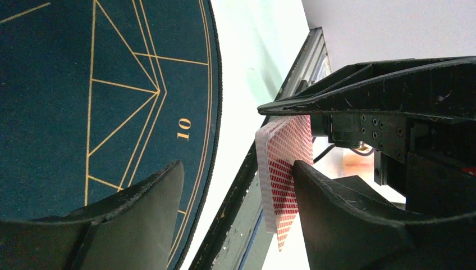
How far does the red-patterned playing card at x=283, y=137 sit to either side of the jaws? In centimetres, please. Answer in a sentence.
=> Measured sideways from the fingers, the position of the red-patterned playing card at x=283, y=137 is 2.6 centimetres to the right.
